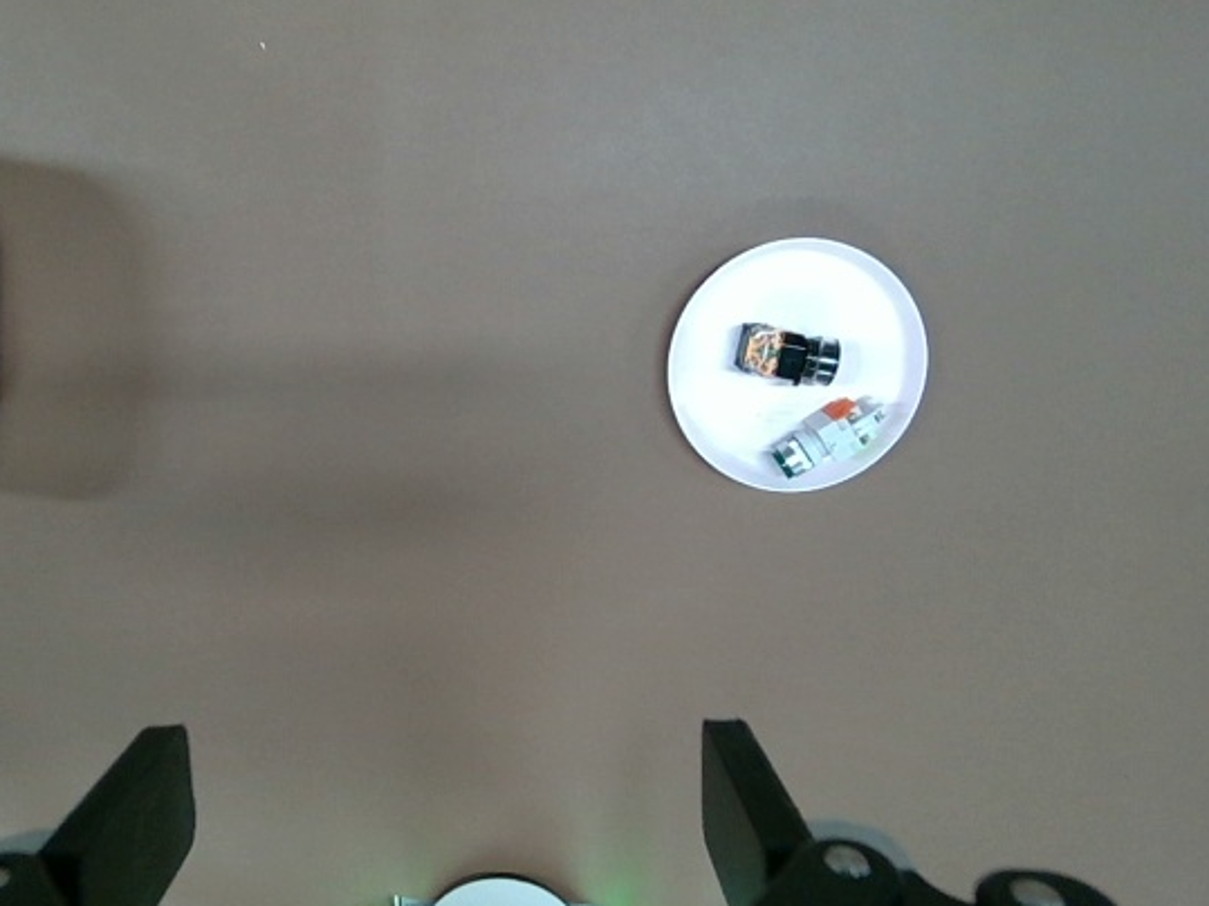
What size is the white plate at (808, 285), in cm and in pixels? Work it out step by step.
True span ≈ 18.4 cm
Opposite edges: (669, 364), (927, 364)
Apparent span = 927 - 669 = 258 px
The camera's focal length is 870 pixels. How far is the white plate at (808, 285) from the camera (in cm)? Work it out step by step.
Depth = focal length · true span / apparent span = 870 · 18.4 / 258 = 62.0 cm
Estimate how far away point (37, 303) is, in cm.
65.8
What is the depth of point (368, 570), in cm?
69.1
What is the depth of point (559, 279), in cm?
63.5
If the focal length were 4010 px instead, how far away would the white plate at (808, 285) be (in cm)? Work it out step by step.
Depth = focal length · true span / apparent span = 4010 · 18.4 / 258 = 286.0 cm
